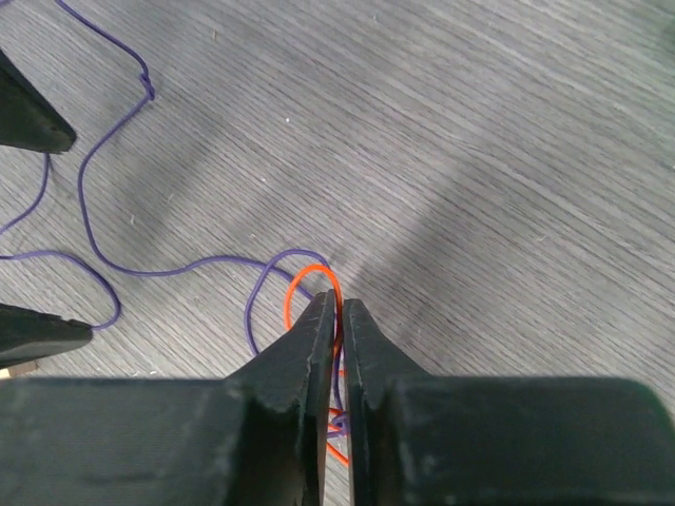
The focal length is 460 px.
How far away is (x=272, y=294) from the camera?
18.8 centimetres

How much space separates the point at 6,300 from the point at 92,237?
0.063 meters

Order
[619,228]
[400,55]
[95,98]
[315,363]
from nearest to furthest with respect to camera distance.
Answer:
1. [315,363]
2. [619,228]
3. [400,55]
4. [95,98]

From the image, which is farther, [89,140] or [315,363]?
[89,140]

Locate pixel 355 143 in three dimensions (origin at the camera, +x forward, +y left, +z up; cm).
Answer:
(17.7, -0.7, 4.2)

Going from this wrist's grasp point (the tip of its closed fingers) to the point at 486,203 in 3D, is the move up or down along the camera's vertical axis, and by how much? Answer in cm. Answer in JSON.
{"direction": "up", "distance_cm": 3.5}

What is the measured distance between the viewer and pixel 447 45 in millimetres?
166

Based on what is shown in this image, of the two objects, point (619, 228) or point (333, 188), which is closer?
point (619, 228)

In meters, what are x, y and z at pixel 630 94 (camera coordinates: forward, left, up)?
(0.149, -0.098, 0.053)

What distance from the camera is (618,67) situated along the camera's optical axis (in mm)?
150

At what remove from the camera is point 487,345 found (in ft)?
0.538

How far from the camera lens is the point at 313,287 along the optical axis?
7.21 inches

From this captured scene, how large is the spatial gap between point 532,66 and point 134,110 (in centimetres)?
16.7

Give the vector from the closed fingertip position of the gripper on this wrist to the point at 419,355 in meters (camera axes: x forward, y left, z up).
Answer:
(0.022, -0.031, -0.021)

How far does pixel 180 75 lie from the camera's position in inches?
7.84

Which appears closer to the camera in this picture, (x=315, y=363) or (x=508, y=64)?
(x=315, y=363)

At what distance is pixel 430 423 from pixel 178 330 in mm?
187

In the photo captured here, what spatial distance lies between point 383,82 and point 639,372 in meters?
0.137

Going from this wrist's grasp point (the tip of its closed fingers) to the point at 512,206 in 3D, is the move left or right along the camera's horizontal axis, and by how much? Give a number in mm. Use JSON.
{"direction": "right", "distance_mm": 62}

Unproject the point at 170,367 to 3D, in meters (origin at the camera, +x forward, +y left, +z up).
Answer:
(0.204, 0.074, -0.051)

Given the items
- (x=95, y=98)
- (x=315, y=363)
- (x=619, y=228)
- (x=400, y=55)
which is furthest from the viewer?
(x=95, y=98)

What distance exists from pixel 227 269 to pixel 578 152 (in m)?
0.142

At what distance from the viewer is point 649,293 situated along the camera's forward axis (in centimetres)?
14.8

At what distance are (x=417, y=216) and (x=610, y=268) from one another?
68mm

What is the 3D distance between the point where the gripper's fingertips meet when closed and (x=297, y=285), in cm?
3.9

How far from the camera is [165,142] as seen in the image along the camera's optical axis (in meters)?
0.202

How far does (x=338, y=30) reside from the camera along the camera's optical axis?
0.178 m
